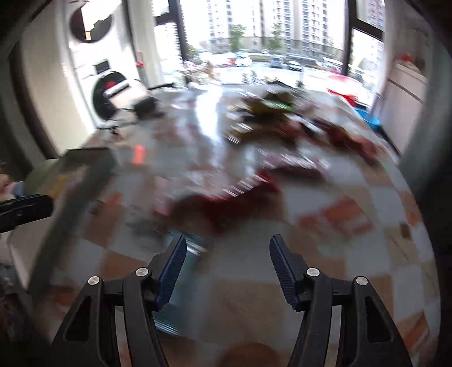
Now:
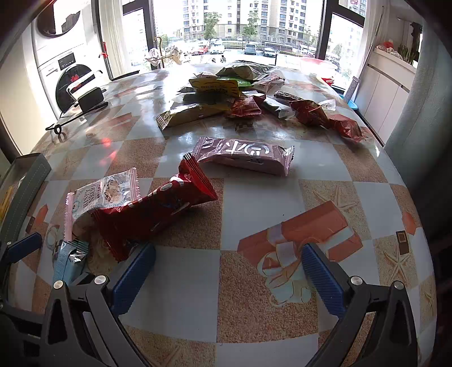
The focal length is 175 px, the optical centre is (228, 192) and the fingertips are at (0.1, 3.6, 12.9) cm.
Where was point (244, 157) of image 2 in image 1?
[298, 167]
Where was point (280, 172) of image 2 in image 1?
[319, 177]
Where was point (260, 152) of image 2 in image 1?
[307, 163]
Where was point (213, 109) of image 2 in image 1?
[264, 128]
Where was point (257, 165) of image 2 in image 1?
[305, 172]
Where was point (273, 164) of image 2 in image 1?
[315, 172]
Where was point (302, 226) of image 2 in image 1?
[334, 211]
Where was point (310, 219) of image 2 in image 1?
[340, 208]
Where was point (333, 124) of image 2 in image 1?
[355, 145]
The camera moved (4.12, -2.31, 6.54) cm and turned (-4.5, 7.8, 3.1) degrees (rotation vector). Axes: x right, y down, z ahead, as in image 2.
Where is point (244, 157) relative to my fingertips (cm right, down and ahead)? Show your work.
In image 1: (298, 167)
Lens distortion: too large to triangulate
Depth: about 14.3 cm
Right of the camera = (x - centre x) * depth / focal length = (244 - 228) * 14.3 / 175 = 1.3 cm
Down from the camera = (y - centre y) * depth / focal length = (157 - 192) * 14.3 / 175 = -2.9 cm
Offset = (right, down, depth) - fingertips = (1.3, -2.9, 14.3) - (0.1, 3.6, 12.9) = (1.2, -6.5, 1.4) cm
Is that point where the fingertips would close? no
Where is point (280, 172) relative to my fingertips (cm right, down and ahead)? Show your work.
In image 1: (319, 177)
Lens distortion: too large to triangulate
Depth: about 14.3 cm
Right of the camera: about 4.4 cm
Down from the camera: about -1.7 cm
Offset = (right, down, depth) - fingertips = (4.4, -1.7, 14.3) - (0.1, 3.6, 12.9) = (4.3, -5.3, 1.4) cm
Is that point where the fingertips would close? no
